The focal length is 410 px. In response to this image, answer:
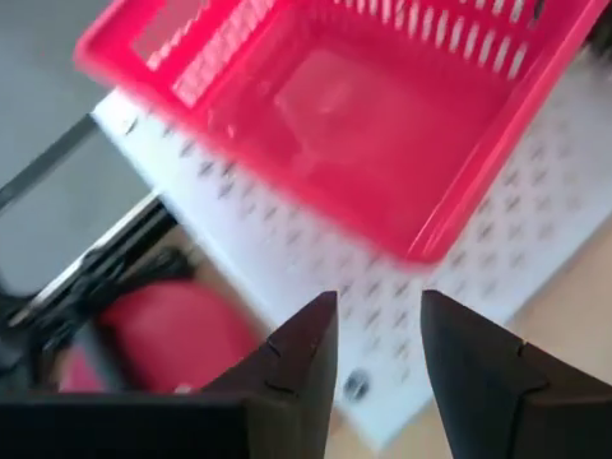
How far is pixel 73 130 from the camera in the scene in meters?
1.45

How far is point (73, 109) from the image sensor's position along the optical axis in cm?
147.6

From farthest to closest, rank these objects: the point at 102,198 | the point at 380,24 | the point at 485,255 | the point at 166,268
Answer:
the point at 102,198
the point at 166,268
the point at 380,24
the point at 485,255

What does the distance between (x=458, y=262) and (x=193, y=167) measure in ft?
0.41

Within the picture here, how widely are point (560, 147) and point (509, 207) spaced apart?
0.03m

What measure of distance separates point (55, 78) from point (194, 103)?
1.63 metres

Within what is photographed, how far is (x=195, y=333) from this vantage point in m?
0.29

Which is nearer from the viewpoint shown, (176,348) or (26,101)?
(176,348)

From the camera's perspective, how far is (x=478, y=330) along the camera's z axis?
7.7cm

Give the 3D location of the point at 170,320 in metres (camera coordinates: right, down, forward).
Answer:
(-0.094, 0.064, 0.298)

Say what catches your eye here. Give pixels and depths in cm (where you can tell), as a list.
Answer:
- white rack (492, 276): 15.0 cm
- red basket (353, 115)

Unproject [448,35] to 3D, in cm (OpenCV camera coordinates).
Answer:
(6.5, -8.9, 18.4)

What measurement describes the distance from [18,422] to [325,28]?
0.21 m

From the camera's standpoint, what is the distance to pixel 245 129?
0.20 meters

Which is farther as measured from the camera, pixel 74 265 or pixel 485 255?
pixel 74 265

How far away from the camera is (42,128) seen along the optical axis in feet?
4.87

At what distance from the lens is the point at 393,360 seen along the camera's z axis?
5.91 inches

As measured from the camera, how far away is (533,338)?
0.847ft
